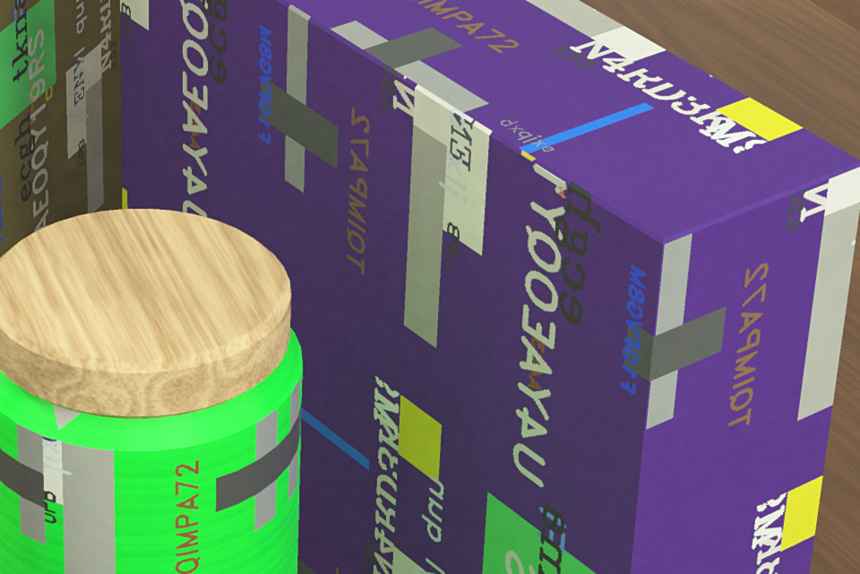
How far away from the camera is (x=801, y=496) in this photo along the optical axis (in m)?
0.70

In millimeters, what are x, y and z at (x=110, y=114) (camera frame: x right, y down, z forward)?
(-100, -54, 937)

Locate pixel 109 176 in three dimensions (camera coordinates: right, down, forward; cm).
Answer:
(-10.2, -3.5, 94.8)

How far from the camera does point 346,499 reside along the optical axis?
763 mm

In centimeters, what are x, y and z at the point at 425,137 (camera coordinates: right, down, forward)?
(-0.1, -3.4, 68.6)

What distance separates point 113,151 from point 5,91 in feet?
0.27

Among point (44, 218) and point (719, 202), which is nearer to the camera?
point (719, 202)

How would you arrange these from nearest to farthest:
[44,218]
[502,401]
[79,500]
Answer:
[79,500] → [502,401] → [44,218]

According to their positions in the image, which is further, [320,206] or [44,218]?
[44,218]

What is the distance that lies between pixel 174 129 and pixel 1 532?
0.15 meters

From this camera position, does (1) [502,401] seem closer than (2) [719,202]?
No

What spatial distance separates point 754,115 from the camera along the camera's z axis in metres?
0.68

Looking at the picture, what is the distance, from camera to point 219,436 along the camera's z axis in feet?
2.10

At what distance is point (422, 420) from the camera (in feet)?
2.37

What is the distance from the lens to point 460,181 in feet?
2.23

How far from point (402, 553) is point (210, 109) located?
0.402 ft

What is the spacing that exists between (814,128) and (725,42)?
0.07 metres

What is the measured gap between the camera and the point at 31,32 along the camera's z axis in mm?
874

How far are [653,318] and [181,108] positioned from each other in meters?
0.18

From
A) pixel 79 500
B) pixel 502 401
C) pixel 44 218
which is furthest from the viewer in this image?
pixel 44 218

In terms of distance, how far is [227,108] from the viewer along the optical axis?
751 mm

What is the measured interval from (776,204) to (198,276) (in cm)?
12.8

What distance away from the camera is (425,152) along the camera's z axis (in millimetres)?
688
